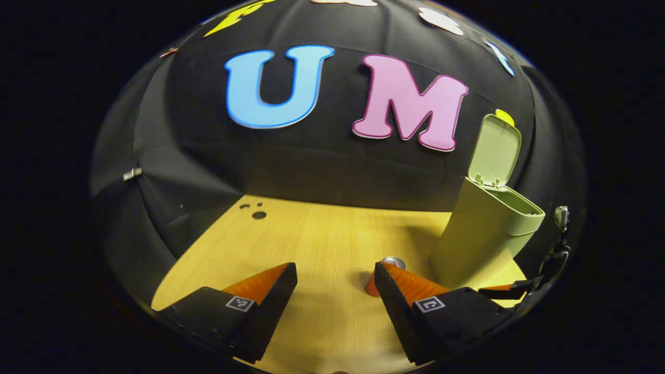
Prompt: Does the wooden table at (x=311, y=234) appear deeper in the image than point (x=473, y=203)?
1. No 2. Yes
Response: 2

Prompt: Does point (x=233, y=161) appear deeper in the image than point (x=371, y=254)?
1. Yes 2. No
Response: 1

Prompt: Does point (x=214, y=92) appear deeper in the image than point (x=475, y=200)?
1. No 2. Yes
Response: 2

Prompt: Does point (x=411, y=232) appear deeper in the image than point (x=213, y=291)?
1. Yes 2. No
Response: 1

